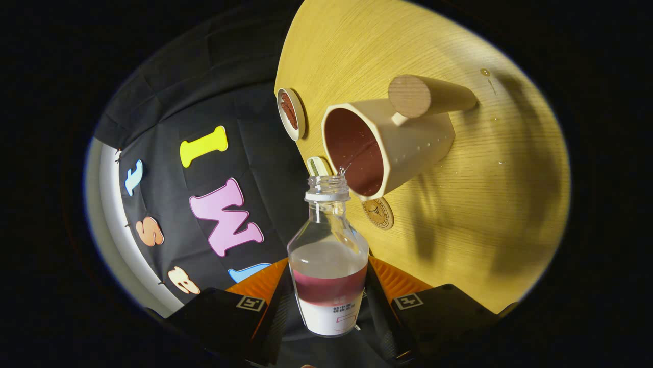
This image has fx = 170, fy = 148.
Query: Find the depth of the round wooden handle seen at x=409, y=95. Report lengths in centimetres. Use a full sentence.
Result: The round wooden handle seen at x=409, y=95 appears at a camera distance of 5.2 centimetres.
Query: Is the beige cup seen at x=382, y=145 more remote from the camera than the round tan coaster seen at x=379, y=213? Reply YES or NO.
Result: NO
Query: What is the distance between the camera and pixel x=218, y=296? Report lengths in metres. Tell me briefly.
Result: The distance from the camera to pixel x=218, y=296 is 0.060 metres.
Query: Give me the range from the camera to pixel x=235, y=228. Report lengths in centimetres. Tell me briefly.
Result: Pixel x=235, y=228 sits 64.2 centimetres from the camera.
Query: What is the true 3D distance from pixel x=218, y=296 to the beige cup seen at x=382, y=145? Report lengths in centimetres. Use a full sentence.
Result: The real-world distance between pixel x=218, y=296 and the beige cup seen at x=382, y=145 is approximately 13.5 centimetres.
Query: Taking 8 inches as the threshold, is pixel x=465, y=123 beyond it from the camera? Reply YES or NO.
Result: NO
